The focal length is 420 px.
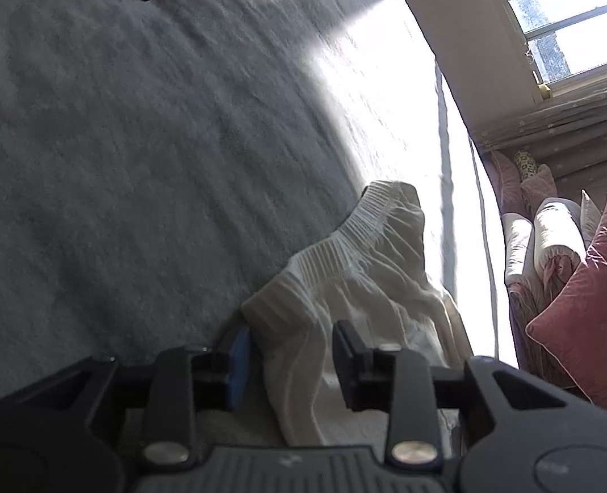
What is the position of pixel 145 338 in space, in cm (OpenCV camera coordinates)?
(-4.8, 2.8, 12.1)

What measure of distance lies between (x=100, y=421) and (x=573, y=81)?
2.860 meters

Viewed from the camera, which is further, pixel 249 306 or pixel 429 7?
pixel 429 7

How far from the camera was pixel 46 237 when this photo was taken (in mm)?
100

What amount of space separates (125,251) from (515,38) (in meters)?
2.622

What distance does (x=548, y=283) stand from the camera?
1.079 metres

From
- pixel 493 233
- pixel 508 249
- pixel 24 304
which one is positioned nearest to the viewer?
pixel 24 304

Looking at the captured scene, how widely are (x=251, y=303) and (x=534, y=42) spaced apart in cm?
275.9

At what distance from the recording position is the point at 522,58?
2.093m

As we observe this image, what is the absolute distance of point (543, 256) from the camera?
1102 millimetres

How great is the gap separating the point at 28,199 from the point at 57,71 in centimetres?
4.8

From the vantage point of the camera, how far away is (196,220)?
0.158 metres

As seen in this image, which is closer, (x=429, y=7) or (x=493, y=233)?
(x=493, y=233)

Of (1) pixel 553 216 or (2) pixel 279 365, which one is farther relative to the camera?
(1) pixel 553 216

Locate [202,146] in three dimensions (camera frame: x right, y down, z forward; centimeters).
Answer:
(-4.2, -4.2, 17.2)

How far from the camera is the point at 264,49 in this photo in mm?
244

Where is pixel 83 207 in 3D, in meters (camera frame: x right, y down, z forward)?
(-0.065, -0.011, 0.113)

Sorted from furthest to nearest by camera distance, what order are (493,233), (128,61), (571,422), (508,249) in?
(508,249) > (493,233) > (128,61) > (571,422)

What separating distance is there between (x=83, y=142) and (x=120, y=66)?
42mm

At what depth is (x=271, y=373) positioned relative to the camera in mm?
157

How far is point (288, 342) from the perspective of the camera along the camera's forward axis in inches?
6.33

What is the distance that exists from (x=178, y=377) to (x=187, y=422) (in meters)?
0.017

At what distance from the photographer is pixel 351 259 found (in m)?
0.234
